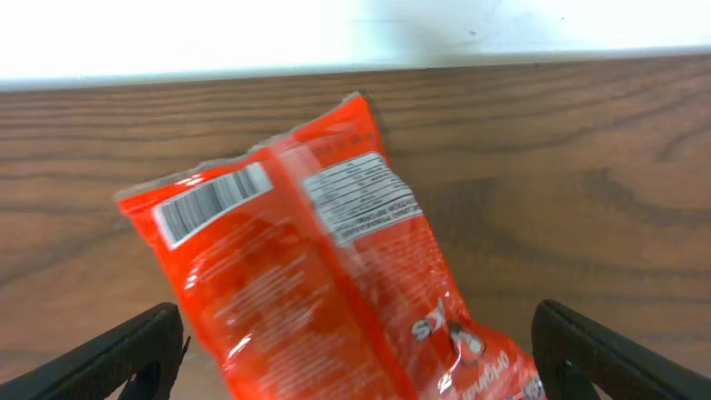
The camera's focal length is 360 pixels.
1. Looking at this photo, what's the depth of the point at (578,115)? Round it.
~19 cm.
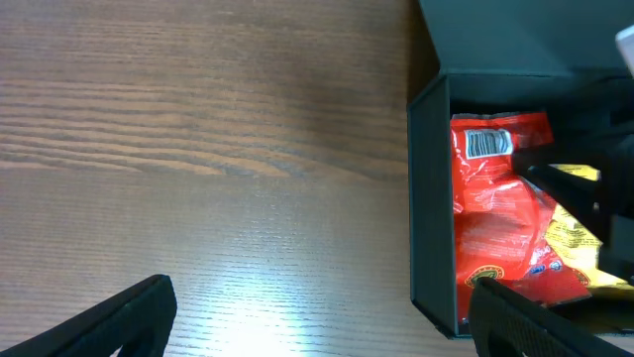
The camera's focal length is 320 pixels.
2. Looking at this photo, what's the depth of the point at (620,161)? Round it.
~17 cm.
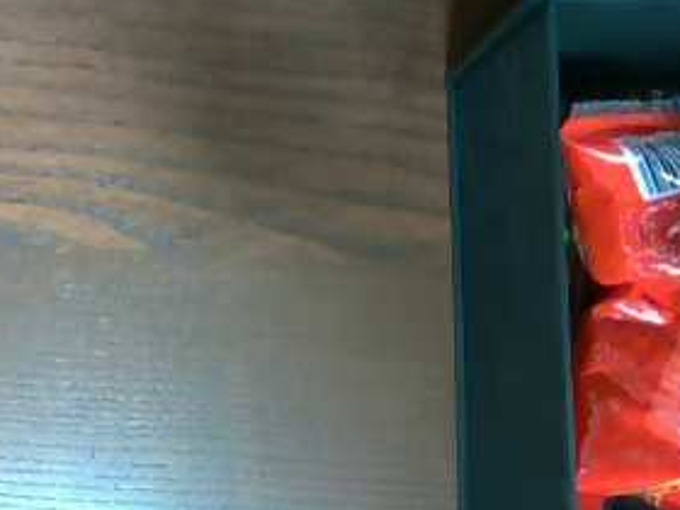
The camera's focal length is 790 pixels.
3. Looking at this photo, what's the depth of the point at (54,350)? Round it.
~28 cm.
